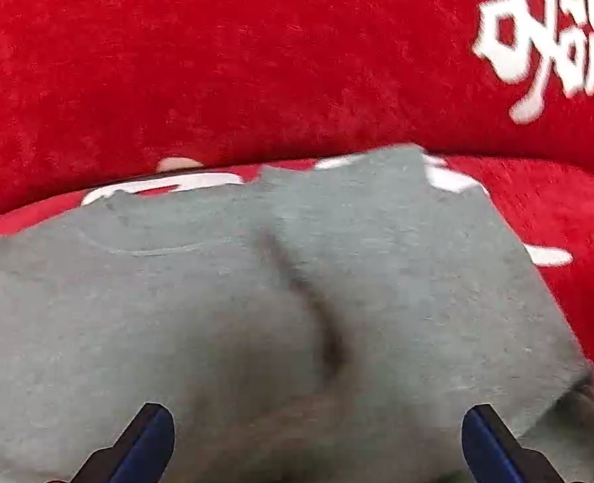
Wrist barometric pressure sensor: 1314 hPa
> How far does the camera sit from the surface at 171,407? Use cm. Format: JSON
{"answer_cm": 15.3}
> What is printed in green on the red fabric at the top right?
The marking there is white, not green.
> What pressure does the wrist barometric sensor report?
1314 hPa
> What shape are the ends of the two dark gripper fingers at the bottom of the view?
Narrow with rounded tips
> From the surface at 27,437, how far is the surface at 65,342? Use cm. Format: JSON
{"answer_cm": 6.0}
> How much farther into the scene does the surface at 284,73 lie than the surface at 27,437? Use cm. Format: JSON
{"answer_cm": 14.9}
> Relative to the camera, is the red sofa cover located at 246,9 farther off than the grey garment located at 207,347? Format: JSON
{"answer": true}
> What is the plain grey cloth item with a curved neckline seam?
A garment, like a shirt
